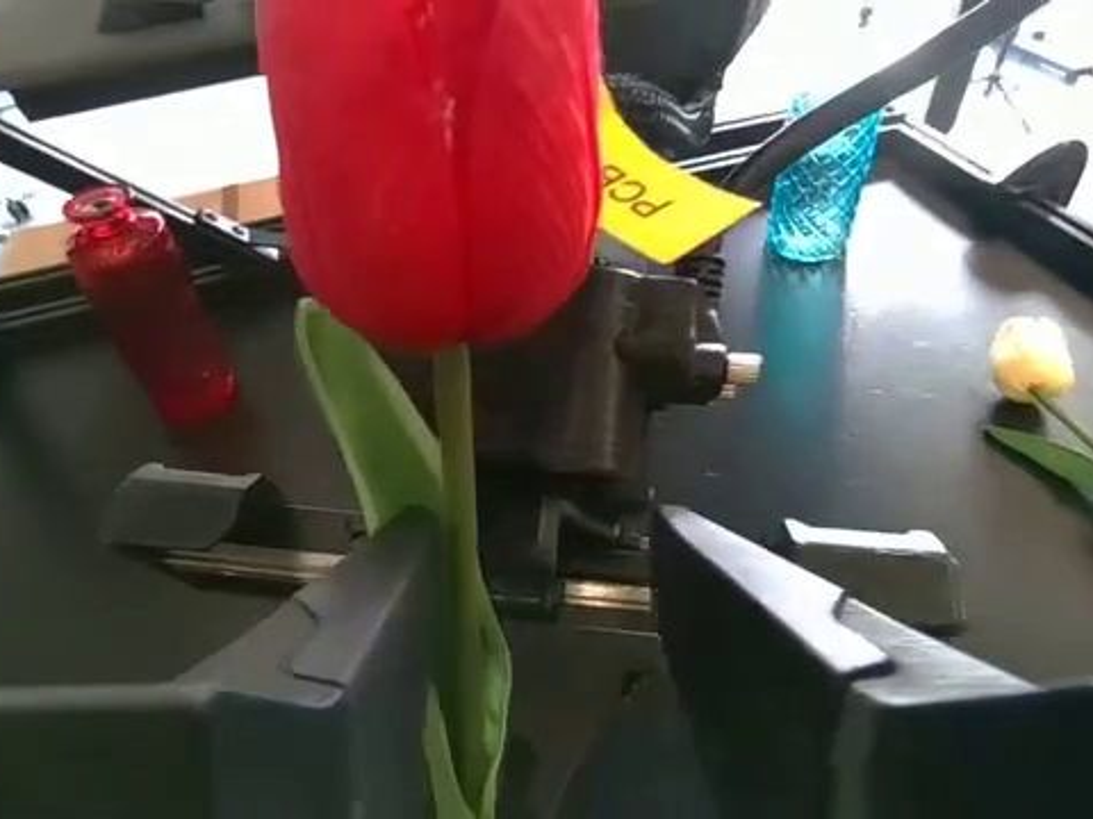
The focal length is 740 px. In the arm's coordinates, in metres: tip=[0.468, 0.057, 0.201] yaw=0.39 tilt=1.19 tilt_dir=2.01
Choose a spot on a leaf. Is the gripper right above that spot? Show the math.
Leaf: pixel (397, 492)
Going straight down, the gripper lands at: (561, 533)
Gap right in the image ≈ -0.023 m
Gap up in the image ≈ 0.000 m
Image right, in the arm's axes = (cos(yaw), sin(yaw)) = (cos(0.39), sin(0.39)) = (0.925, 0.380)
Image up, in the arm's axes = (-sin(yaw), cos(yaw)) = (-0.380, 0.925)
Move = gap right × image right + gap up × image up = -0.023 × (0.925, 0.380) + 0.000 × (-0.380, 0.925) = (-0.021, -0.009) m
Target = tip + move = (0.468, 0.057) + (-0.021, -0.009) = (0.447, 0.048) m
Distance to move = √((-0.021)² + (-0.009)²) = 0.023 m
Lined up (within 0.02 m)? 0.023 ≥ 0.02, so no
